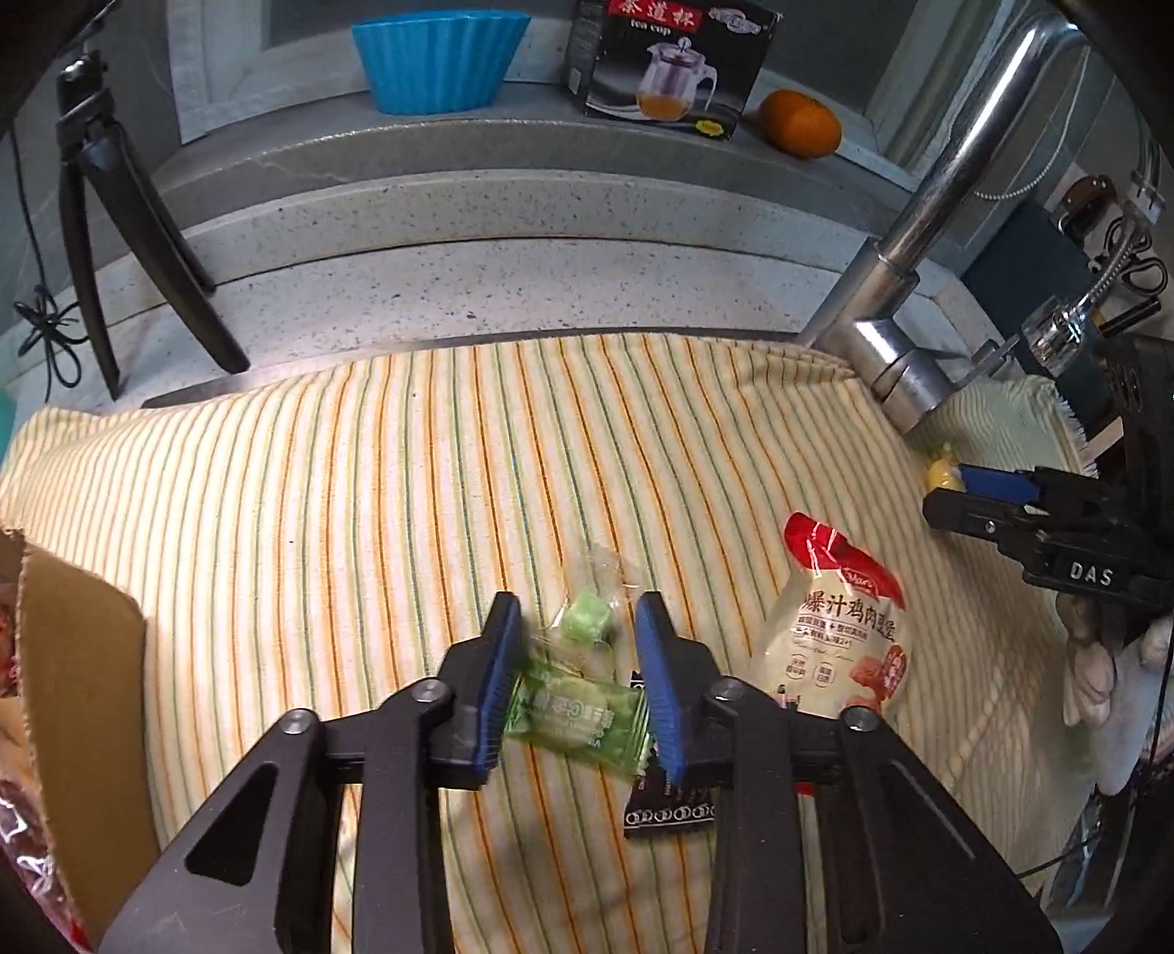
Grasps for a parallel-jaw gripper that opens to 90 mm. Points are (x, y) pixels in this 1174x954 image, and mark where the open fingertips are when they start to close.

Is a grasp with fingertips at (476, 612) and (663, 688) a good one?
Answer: No

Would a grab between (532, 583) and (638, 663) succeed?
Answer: Yes

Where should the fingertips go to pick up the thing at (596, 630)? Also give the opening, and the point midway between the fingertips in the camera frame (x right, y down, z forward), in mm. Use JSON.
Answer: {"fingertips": [[552, 655], [616, 590]], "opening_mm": 28, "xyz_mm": [2, 40, 129]}

